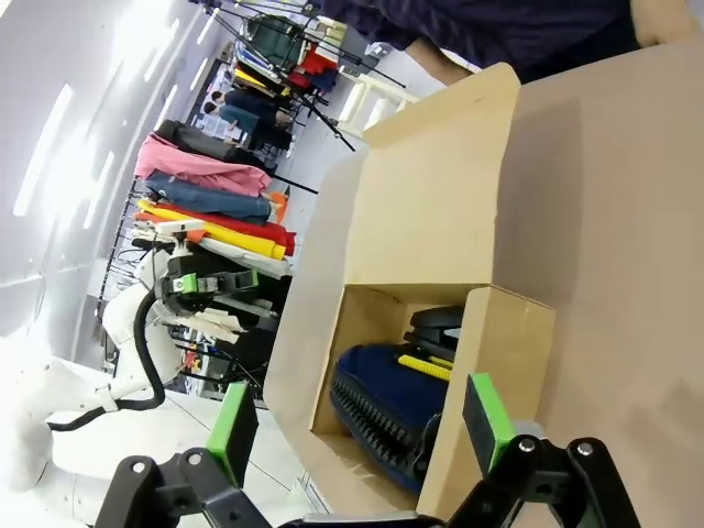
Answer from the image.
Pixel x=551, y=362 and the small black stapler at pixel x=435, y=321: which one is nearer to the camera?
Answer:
pixel x=551, y=362
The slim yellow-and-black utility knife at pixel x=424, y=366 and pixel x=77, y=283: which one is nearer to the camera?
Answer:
slim yellow-and-black utility knife at pixel x=424, y=366
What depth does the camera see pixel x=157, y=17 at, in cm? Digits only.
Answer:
385.5
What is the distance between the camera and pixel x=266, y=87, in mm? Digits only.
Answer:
4626
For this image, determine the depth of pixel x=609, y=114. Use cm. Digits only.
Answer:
28.3
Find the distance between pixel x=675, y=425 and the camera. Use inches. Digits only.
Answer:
7.0
